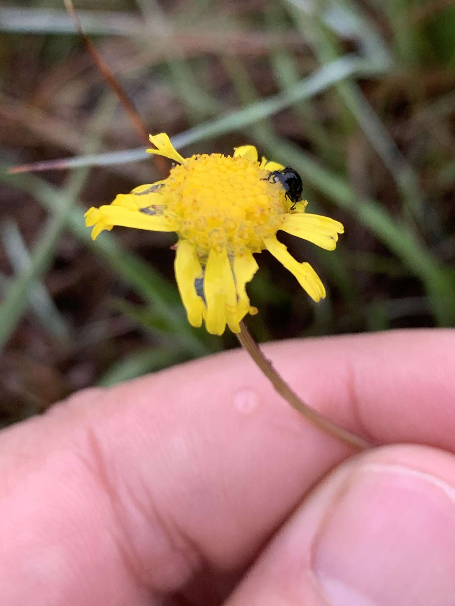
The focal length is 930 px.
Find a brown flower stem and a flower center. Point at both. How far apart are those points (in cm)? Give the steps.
Brown flower stem: at (294, 397), depth ≈ 8.2 cm
Flower center: at (224, 204), depth ≈ 7.1 cm
Gap in the image plane ≈ 1.7 cm
Depth gap = 8.2 − 7.1 = 1.1 cm
Straight-line distance = √(gap in the image plane² + depth gap²) = √(1.7² + 1.1²) = 2.0 cm
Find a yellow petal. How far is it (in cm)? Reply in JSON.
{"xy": [218, 291], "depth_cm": 6.9}
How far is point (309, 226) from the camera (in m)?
0.07
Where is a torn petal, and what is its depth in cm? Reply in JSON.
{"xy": [188, 281], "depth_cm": 7.0}
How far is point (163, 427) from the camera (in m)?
0.10
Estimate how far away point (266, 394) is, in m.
0.10
